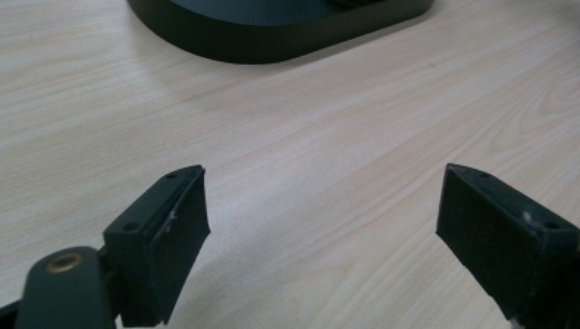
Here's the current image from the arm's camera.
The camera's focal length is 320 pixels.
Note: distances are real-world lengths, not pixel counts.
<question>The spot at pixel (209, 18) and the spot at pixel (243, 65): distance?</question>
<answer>3.7 cm.</answer>
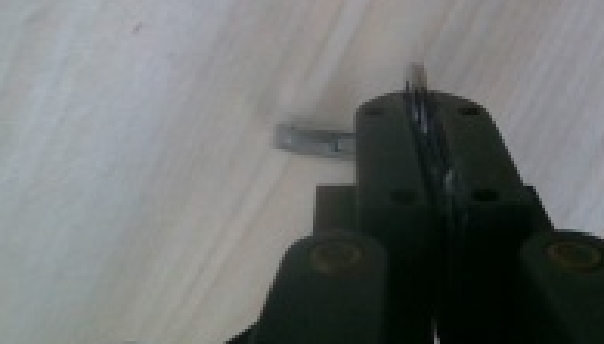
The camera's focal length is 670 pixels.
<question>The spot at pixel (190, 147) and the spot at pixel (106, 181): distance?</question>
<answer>2.1 cm.</answer>
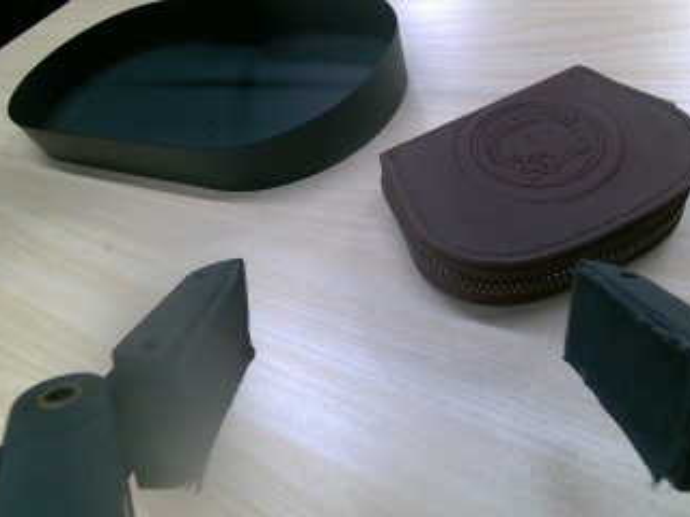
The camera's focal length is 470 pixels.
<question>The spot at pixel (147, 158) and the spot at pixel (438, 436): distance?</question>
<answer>20.9 cm.</answer>
